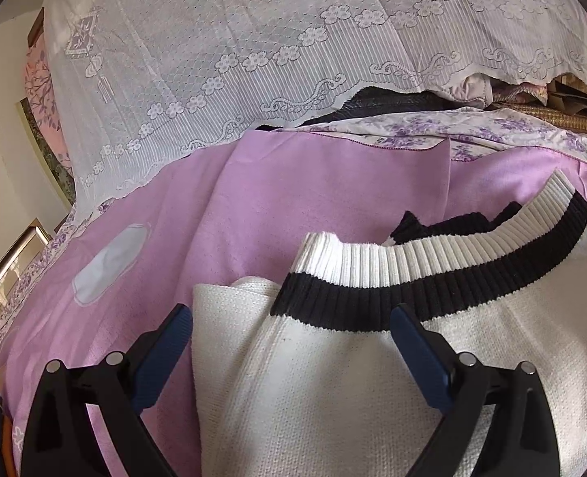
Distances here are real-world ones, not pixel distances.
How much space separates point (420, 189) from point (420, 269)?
115mm

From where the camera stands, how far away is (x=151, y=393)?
0.066 metres

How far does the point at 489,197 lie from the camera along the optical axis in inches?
6.78

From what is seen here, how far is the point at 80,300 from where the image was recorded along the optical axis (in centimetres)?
23.0

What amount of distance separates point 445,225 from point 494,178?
90 millimetres

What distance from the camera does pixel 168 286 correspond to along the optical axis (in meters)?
0.203

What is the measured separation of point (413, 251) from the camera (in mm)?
139

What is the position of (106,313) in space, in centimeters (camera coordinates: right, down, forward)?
(-18.0, 7.3, 18.3)

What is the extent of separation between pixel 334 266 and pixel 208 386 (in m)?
0.095

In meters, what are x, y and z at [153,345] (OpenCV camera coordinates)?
(-0.052, 0.040, 0.077)

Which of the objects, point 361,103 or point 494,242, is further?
point 361,103

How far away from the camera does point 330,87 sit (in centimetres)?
39.8

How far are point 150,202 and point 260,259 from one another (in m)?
0.313

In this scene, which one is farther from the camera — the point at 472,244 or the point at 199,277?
the point at 199,277

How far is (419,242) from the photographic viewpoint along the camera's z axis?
141mm

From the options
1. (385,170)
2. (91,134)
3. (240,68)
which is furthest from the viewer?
(91,134)

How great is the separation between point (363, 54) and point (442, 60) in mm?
144

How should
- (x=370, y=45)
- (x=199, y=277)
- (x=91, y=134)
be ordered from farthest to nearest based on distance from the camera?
(x=91, y=134), (x=370, y=45), (x=199, y=277)

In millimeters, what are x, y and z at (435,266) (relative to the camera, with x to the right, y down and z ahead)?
(82, 16, 127)

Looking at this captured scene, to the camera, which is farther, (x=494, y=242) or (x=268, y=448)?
(x=494, y=242)

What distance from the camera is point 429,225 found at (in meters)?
0.179

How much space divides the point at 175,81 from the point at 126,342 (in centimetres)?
52.3

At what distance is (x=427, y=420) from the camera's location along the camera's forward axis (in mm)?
72
